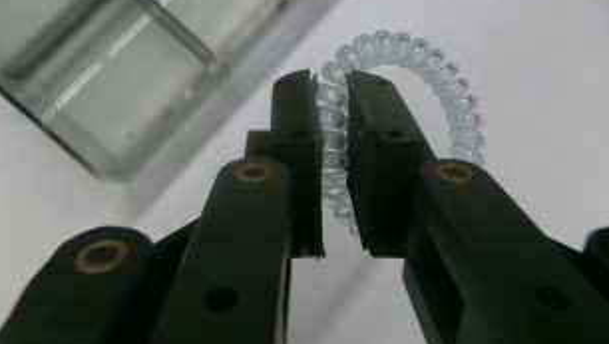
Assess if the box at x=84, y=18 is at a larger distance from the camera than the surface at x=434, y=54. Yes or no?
Yes.

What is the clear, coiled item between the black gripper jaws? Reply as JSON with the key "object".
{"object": "spiral hair tie"}

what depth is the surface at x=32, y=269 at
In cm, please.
18.2 centimeters.

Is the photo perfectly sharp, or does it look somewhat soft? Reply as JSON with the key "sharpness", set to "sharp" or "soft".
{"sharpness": "soft"}

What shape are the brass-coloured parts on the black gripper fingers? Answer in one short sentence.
The brass-coloured parts are round rings.

